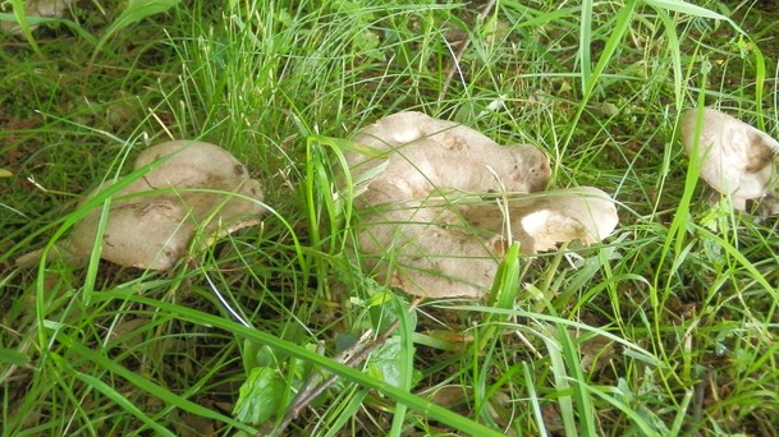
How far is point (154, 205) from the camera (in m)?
0.670
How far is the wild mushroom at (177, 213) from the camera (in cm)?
70.0
